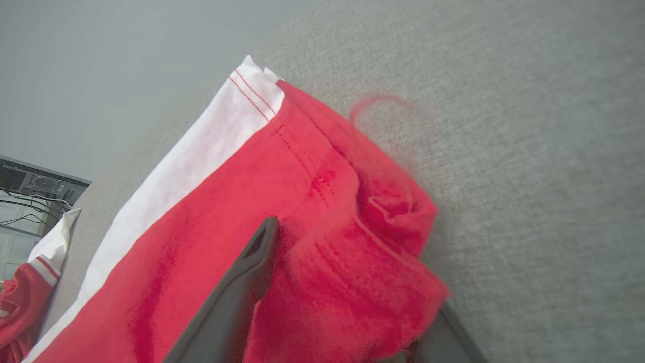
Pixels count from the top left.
Input: Order the surface at (312, 13) and the surface at (441, 97) by distance to the camera: which is closest?
Output: The surface at (441, 97).
Input: Order the surface at (581, 249) and the surface at (492, 65) by distance to the camera: which is closest?
Output: The surface at (581, 249).
Input: Estimate how far the surface at (460, 304) lies from the surface at (312, 13) in the physical scene. (Unit: cm)
Output: 21.2 centimeters.
Input: Say the depth of the surface at (601, 165). (Unit: cm)
Output: 6.5 centimeters.
